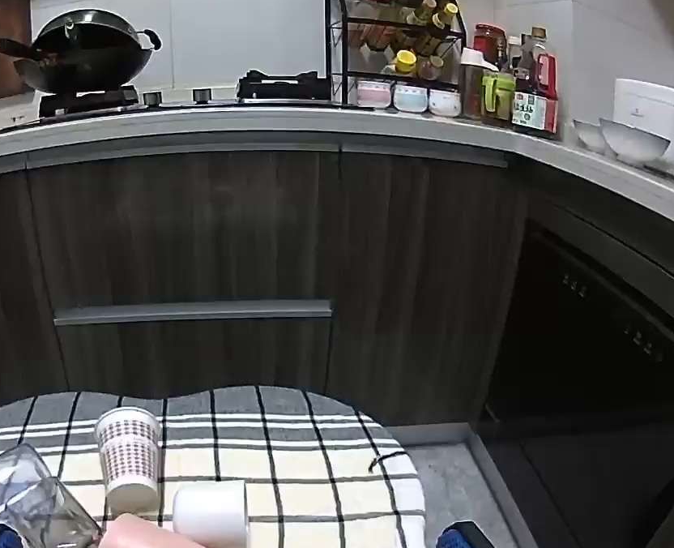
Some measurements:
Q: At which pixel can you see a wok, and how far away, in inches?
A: (92, 46), 36 inches
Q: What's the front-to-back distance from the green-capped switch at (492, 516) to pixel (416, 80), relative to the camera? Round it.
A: Not in the image
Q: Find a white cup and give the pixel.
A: (214, 516)
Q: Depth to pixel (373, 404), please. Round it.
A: 47 inches
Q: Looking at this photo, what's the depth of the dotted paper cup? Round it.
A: 17 inches
